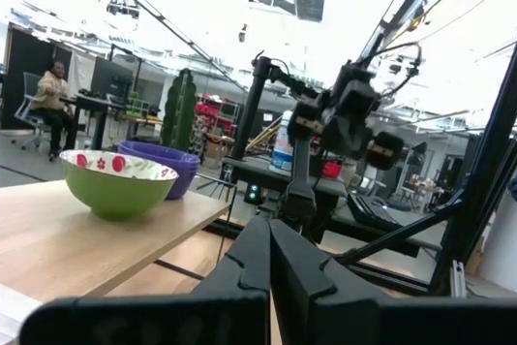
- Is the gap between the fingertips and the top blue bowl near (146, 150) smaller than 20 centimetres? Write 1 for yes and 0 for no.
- 0
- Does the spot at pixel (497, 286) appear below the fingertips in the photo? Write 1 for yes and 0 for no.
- 1
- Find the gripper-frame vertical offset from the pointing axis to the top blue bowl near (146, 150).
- 7.0 centimetres down
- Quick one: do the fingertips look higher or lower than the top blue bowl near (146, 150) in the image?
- lower
